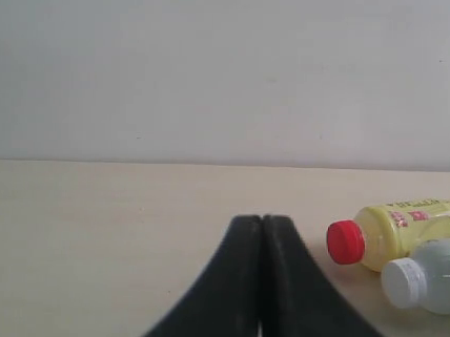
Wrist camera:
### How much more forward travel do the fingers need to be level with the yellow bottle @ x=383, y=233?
Roughly 32 cm ahead of the tips.

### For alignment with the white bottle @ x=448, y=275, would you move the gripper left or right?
I'm going with right.

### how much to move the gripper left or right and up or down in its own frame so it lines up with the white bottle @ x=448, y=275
In the tool frame, pointing the fingers straight at the white bottle @ x=448, y=275 calls for a shift of 16 cm to the right and 21 cm down.

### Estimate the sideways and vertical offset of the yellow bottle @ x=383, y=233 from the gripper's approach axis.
It's 11 cm to the right and 20 cm down.

